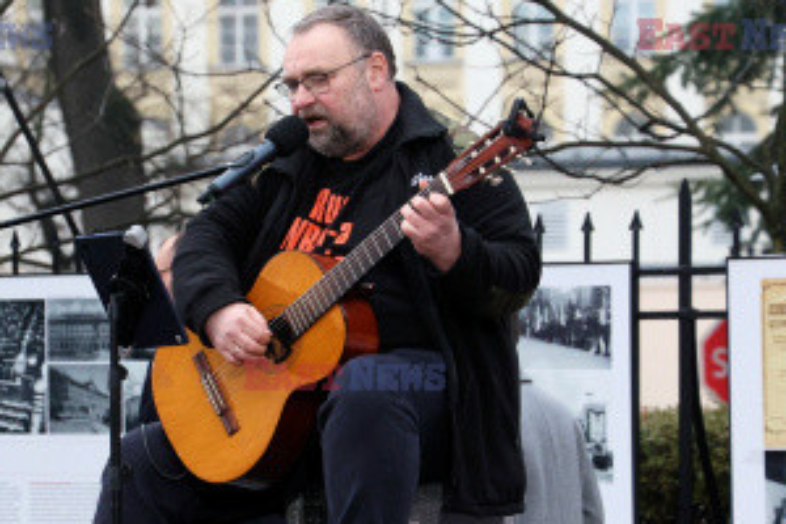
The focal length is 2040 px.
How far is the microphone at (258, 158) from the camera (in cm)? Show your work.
Edge pixels: (197, 200), (305, 123)
Physical size across the line of sight ≈ 31.2 cm
Size in pixels = √((305 − 197)² + (200 − 123)²) = 133 px
Depth = focal length × physical size / size in pixels = 2040 × 31.2 / 133 = 478.6 cm
